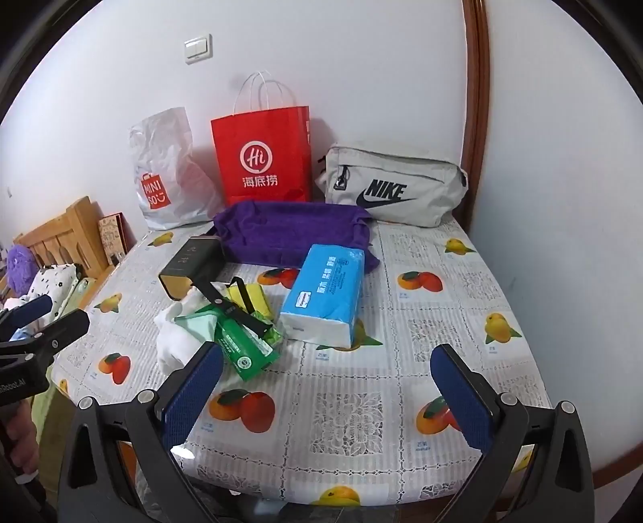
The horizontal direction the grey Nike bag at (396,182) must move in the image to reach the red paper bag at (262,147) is left.
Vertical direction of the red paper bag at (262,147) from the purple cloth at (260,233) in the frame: up
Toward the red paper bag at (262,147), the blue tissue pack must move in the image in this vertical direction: up.
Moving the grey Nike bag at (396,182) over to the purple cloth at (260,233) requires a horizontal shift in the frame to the left.
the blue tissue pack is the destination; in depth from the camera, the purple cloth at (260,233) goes closer
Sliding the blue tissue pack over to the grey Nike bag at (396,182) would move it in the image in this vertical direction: up.
